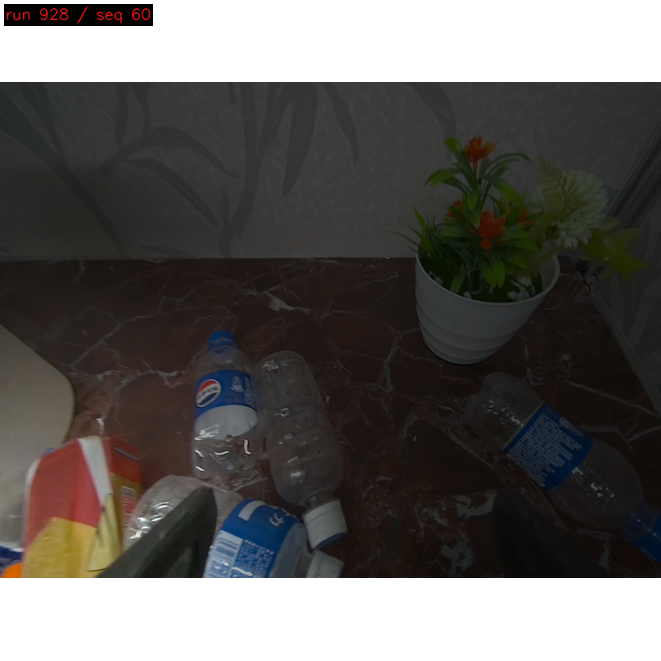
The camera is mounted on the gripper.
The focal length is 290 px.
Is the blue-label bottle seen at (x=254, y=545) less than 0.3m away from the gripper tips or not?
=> yes
